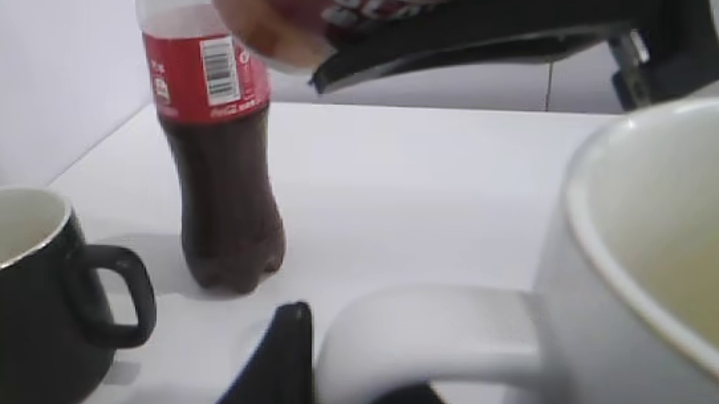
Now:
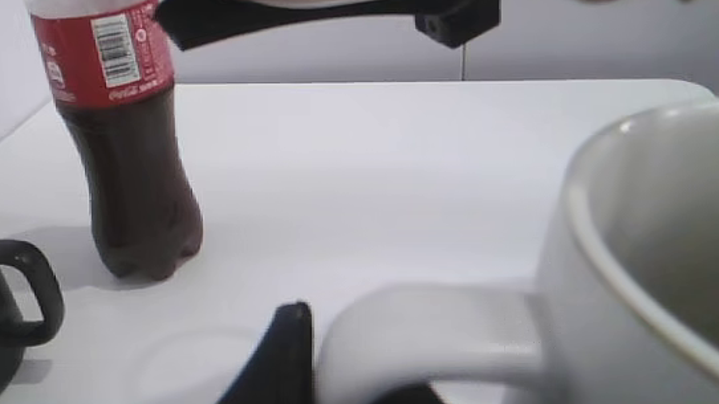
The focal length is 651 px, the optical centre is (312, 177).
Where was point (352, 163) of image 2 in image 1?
[436, 188]
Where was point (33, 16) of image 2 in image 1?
[146, 35]
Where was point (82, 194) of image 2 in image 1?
[175, 203]
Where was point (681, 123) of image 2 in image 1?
moved
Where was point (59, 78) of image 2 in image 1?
[164, 94]
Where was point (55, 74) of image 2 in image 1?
[161, 90]
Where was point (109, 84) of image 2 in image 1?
[211, 102]
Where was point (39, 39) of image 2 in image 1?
[148, 56]
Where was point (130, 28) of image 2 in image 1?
[235, 50]
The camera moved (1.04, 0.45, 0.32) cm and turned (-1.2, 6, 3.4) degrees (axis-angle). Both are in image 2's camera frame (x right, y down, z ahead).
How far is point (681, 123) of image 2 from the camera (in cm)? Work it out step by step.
Same point in image 1: it moved, so can't triangulate
Depth ≈ 10.4 cm
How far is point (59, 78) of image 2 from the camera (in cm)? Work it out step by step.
Same point in image 1: (164, 94)
Lens distortion: small
With the camera's turn undone = (164, 94) rotated by (1.2, -6, -3.4) degrees = (84, 89)
Disparity in x = 84 − 59 = 25 px
Pixels from centre = 84 − 312 = -228 px
Depth = (focal length × move right − pixels from centre × move ahead) / disparity = (651 × 1.04 − (-228) × 0.32) / 25 = (677.04 − (-72.96)) / 25 = 750 / 25 = 30.0 cm
